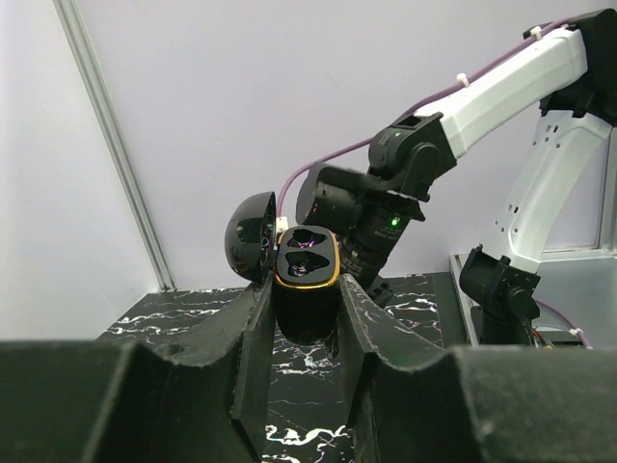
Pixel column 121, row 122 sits 87.4 cm from the camera.
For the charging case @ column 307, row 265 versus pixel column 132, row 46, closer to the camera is the charging case @ column 307, row 265.
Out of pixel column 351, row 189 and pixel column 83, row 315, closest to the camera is pixel column 351, row 189.
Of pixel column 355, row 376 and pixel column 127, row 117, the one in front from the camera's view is pixel column 355, row 376.
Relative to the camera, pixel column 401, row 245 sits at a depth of 86.1 cm.
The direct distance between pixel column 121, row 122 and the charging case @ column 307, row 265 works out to 90.7 cm.
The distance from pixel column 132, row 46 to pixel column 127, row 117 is 15.3 cm.
